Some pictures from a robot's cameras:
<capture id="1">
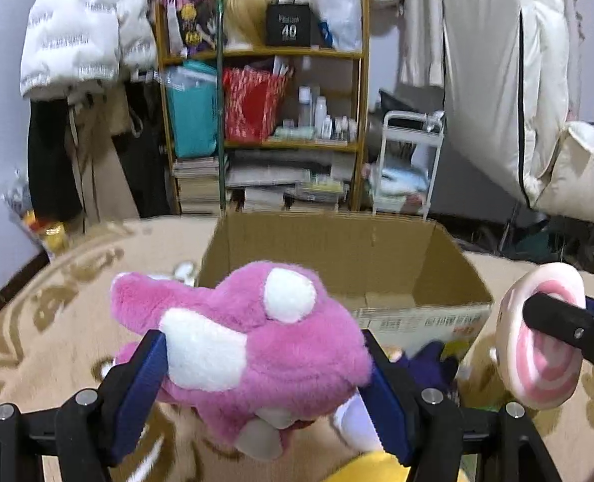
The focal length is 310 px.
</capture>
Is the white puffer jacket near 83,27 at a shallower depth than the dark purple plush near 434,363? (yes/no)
no
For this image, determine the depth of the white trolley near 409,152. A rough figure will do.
about 110 centimetres
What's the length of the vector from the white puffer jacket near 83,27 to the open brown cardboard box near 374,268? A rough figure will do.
about 89 centimetres
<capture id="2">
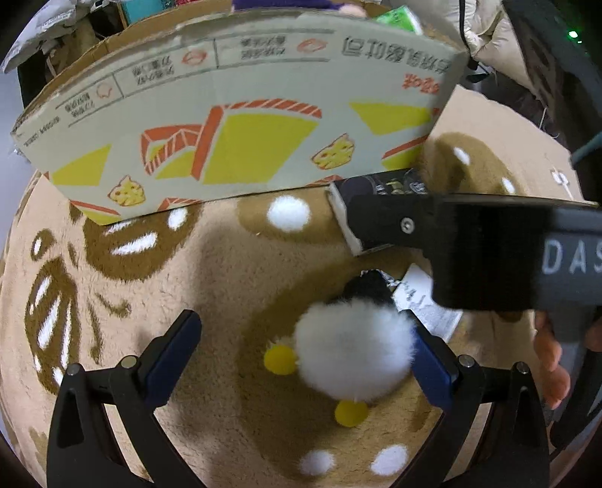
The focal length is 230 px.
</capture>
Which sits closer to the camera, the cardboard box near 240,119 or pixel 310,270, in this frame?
the cardboard box near 240,119
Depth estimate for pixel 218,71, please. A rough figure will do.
about 6 centimetres
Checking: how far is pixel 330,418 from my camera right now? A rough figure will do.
about 10 centimetres
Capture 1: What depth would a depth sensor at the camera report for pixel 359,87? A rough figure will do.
about 93 centimetres
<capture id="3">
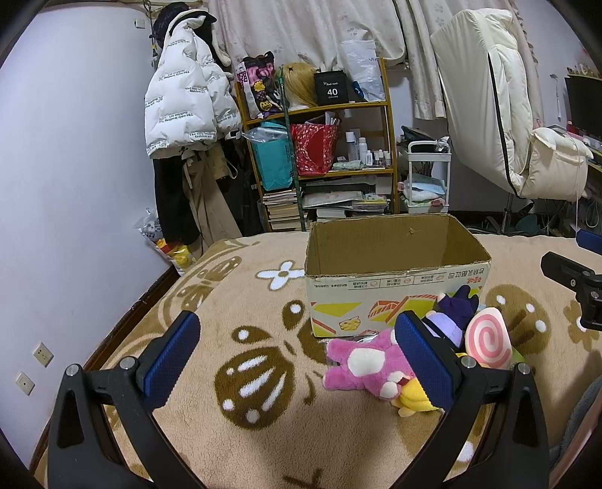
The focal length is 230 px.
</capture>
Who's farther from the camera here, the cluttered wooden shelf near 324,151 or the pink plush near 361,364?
the cluttered wooden shelf
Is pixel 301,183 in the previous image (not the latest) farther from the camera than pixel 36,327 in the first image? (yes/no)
no
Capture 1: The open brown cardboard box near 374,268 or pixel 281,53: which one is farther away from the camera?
pixel 281,53
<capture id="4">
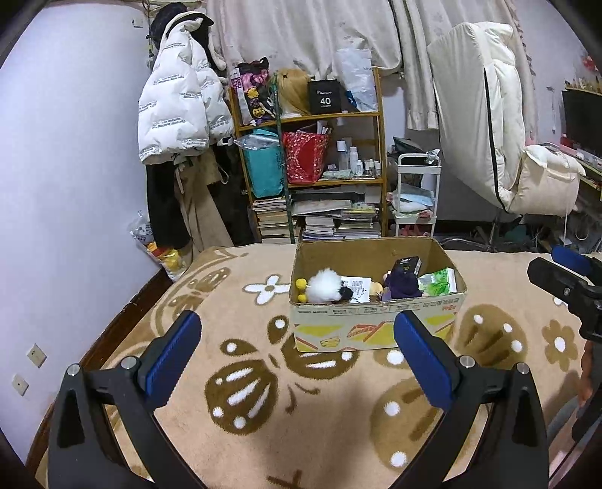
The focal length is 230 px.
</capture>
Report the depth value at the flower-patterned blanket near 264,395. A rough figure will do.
about 27 centimetres
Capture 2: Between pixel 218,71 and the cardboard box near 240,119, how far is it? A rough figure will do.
about 3 centimetres
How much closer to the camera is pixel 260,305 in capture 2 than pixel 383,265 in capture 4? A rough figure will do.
27 centimetres
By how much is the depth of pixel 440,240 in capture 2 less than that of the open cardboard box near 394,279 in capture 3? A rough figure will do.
20 centimetres
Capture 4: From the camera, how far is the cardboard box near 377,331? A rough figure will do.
about 29 centimetres
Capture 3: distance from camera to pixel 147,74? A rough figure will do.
about 87 centimetres
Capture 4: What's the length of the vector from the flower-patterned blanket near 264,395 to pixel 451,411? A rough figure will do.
about 29 centimetres
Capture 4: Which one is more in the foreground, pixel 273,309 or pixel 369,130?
pixel 273,309
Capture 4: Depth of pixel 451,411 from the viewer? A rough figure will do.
about 4 centimetres
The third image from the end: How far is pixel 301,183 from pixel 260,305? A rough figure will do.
about 8 centimetres
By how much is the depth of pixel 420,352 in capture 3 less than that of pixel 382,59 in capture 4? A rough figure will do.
76 centimetres
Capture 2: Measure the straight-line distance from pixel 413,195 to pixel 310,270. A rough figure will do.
about 8 centimetres
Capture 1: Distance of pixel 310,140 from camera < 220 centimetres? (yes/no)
yes
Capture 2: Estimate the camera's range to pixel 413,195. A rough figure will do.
about 7 centimetres
